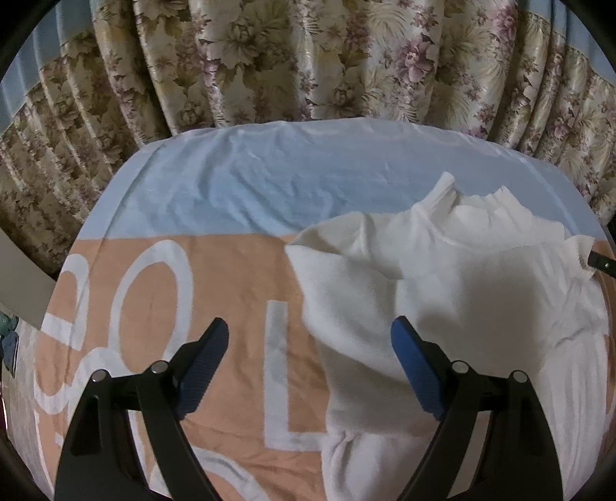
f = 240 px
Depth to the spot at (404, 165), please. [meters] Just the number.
0.265
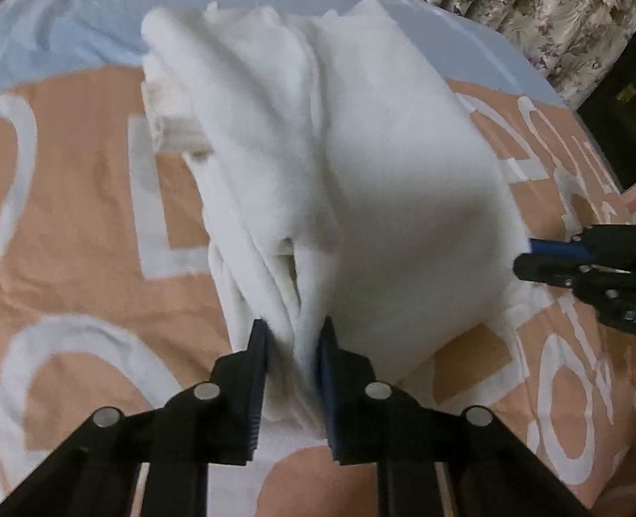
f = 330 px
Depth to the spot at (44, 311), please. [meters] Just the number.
0.114
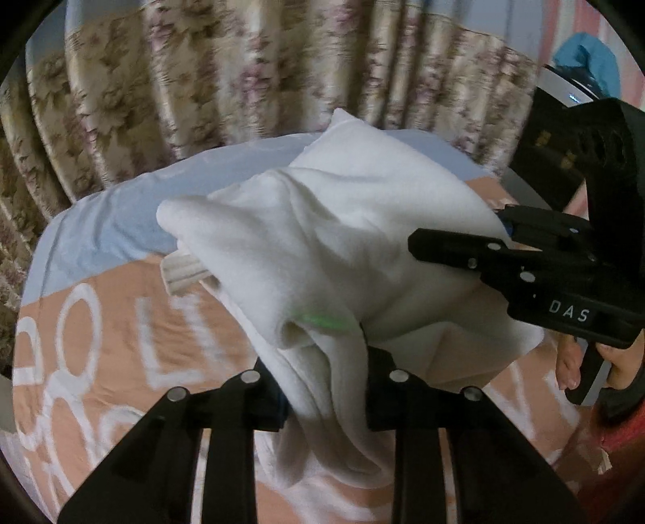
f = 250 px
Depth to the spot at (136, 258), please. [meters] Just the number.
0.256
